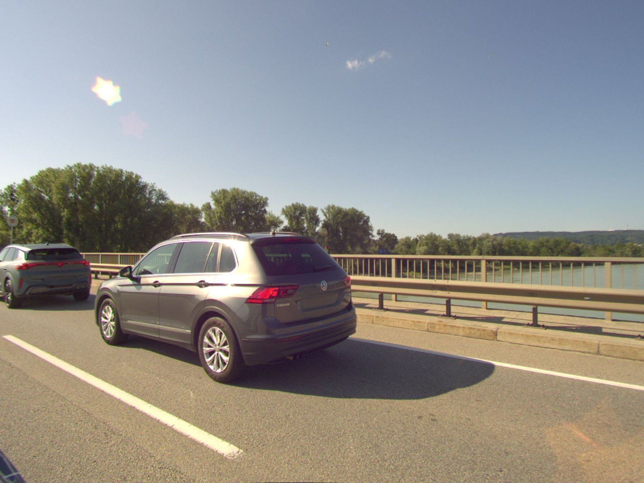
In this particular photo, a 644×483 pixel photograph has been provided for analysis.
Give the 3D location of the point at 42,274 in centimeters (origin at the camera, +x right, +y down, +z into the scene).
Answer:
(-666, 76, 917)

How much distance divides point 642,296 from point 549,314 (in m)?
1.91

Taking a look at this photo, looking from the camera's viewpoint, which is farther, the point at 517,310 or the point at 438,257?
the point at 438,257

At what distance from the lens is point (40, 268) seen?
914cm

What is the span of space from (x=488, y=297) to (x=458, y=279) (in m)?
1.86

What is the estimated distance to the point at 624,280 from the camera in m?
6.57

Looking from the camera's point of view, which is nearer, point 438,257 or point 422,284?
point 422,284

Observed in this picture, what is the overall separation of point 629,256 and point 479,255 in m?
2.22

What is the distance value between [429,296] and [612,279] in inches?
111

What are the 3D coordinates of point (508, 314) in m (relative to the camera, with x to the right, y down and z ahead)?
(3.26, 1.24, 7.26)

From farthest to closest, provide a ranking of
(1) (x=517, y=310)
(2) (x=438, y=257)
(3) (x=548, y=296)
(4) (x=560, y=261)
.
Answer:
(2) (x=438, y=257) → (1) (x=517, y=310) → (4) (x=560, y=261) → (3) (x=548, y=296)

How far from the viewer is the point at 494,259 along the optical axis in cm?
775

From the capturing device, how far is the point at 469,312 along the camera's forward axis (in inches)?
299

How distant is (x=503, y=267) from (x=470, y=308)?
0.98m

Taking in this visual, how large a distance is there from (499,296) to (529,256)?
4.94 feet

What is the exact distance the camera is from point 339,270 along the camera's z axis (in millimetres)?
4429

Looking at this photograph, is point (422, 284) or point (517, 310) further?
point (517, 310)

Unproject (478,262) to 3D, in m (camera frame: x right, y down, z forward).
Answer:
(3.03, 0.39, 8.03)

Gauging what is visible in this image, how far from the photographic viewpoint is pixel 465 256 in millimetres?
8069

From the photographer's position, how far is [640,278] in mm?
6579

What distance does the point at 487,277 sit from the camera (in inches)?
304

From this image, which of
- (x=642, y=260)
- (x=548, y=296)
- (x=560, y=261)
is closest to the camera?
(x=548, y=296)

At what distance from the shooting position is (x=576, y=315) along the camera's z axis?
7024 millimetres
